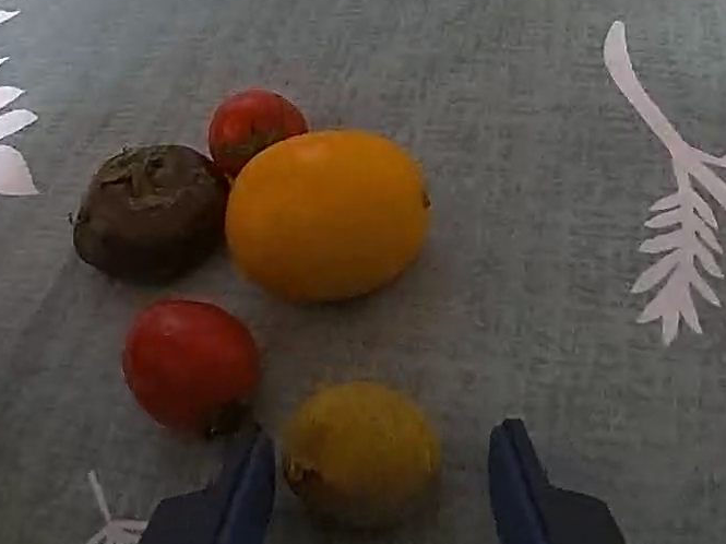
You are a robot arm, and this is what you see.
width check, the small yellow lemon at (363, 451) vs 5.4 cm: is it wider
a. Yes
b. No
b
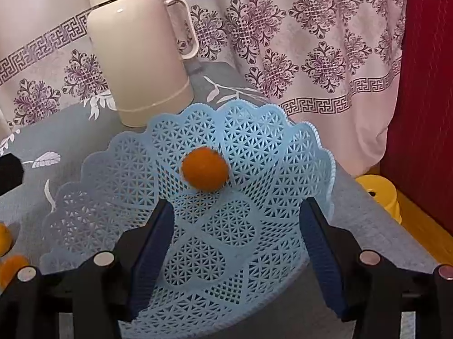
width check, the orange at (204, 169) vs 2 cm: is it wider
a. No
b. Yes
b
